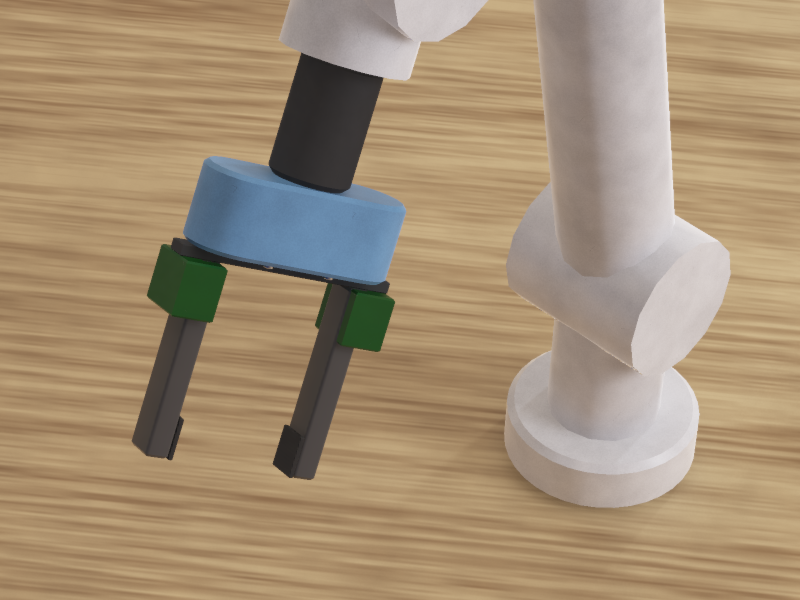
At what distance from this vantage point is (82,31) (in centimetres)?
213.8

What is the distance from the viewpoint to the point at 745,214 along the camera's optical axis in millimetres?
2016

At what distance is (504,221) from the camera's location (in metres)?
2.001

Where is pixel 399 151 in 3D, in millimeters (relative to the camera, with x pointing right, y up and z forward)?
(0, 98, 2051)

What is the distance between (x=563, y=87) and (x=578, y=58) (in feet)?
0.090

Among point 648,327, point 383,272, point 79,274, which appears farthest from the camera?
point 79,274

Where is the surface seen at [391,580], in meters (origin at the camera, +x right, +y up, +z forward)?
(-0.005, -0.158, 1.757)

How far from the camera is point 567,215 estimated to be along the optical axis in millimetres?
1692

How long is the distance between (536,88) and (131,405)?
1.351ft

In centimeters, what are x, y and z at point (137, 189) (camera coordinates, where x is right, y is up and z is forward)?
(-17.0, 7.1, 201.1)

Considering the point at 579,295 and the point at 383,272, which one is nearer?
the point at 383,272

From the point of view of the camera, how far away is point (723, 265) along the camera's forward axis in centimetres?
174.6

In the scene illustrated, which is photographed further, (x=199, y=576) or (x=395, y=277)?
(x=395, y=277)

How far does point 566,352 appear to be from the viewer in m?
1.773

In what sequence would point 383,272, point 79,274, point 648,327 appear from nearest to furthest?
point 383,272 → point 648,327 → point 79,274

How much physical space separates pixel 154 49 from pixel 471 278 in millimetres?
314

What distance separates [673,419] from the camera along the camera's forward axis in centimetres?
181.5

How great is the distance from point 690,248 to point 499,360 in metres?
0.226

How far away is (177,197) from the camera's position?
200.7 cm

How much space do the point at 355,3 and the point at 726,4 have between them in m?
0.767

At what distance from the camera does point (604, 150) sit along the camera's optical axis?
163.5 centimetres

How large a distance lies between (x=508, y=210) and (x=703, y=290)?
0.290 metres
